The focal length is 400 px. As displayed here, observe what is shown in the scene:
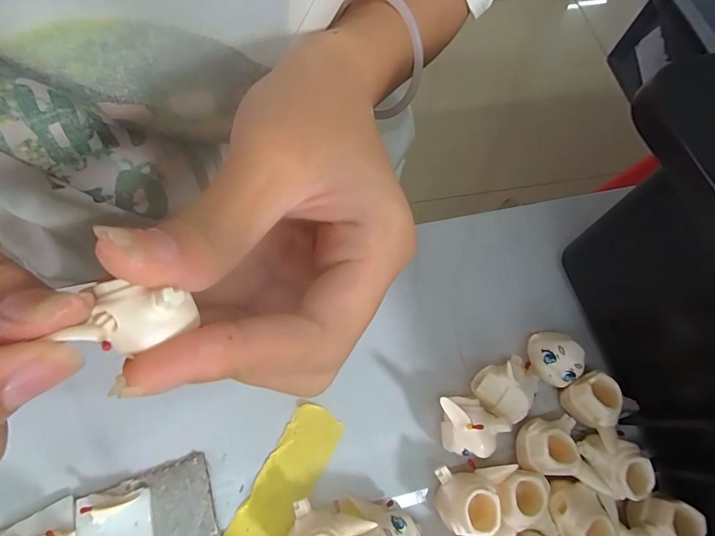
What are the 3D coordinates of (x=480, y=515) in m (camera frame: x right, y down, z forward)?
(0.039, 0.078, 0.127)

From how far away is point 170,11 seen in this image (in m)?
0.168

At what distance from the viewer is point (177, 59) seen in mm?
182

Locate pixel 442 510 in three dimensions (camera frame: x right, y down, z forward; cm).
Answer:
(2.8, 8.0, 13.3)

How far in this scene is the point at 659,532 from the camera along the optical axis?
5.08 inches

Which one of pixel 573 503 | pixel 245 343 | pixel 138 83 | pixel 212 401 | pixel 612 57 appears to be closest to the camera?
pixel 245 343

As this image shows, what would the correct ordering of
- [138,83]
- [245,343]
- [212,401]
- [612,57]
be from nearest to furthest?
[245,343], [212,401], [138,83], [612,57]

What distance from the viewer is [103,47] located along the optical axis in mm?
171

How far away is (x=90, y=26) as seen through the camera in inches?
6.50

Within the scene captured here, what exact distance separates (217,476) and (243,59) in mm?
177

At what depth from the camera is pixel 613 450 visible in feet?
0.446

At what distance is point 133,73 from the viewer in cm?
18.1

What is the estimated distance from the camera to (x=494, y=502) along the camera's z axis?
0.128 metres

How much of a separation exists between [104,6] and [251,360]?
0.542 feet

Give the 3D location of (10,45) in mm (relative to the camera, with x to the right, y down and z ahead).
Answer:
(-139, -90, 161)

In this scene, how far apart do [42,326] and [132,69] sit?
15.0cm

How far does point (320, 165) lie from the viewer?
0.363 ft

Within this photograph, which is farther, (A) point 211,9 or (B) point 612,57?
(B) point 612,57

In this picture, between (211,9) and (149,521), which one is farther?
(211,9)

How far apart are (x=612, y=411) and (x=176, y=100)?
0.744 feet

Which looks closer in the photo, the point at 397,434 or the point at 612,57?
the point at 397,434

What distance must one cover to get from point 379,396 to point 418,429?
0.019 metres

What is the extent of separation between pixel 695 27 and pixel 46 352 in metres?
0.667
